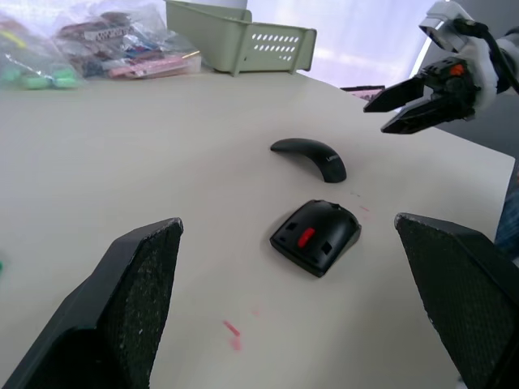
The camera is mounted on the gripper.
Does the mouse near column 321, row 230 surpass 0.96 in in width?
Yes.
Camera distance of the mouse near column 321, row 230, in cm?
About 27.5 cm from the camera.
